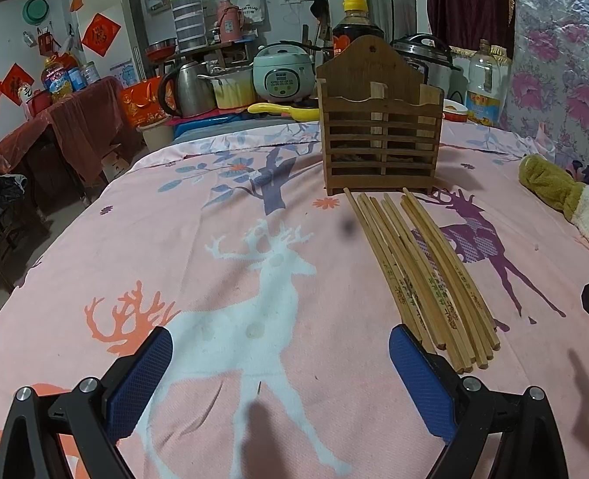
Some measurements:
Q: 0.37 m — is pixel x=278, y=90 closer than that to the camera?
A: no
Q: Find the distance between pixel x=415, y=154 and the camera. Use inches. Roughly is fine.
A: 11 in
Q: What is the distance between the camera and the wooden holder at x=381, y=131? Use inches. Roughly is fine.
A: 11 in
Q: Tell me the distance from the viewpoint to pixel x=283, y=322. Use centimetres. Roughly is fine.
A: 18 cm
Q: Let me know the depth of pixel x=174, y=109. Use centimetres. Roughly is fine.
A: 89 cm
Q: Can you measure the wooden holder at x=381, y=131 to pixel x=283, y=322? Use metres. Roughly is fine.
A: 0.23 m
